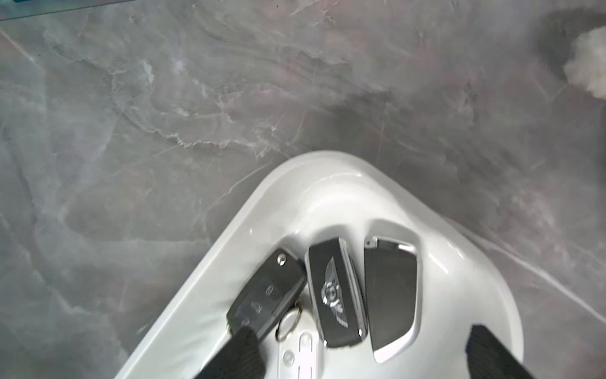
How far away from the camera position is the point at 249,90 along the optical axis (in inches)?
10.51

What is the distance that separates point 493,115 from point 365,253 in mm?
137

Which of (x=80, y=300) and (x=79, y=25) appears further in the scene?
(x=79, y=25)

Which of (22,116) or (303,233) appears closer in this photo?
(303,233)

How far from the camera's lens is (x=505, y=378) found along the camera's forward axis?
67 mm

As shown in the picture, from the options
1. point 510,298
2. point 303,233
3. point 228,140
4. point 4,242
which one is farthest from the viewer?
point 4,242

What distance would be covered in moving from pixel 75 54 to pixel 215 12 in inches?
5.94

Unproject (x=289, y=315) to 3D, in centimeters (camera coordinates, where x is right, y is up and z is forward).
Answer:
(-0.7, -8.1, 21.6)

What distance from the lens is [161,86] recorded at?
295 mm

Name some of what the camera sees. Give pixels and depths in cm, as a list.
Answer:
- white key fob [301, 360]: 21.2 cm
- winged badge [334, 291]: 19.9 cm

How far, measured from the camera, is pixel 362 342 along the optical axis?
0.209 metres

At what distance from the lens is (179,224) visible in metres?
0.266

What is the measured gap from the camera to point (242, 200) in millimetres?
253

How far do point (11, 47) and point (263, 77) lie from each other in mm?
286

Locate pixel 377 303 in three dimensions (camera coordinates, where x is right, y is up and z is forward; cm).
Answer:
(5.0, -7.0, 19.4)

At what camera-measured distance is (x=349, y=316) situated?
0.195 meters

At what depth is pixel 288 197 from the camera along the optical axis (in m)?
0.210

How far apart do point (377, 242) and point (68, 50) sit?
13.97 inches
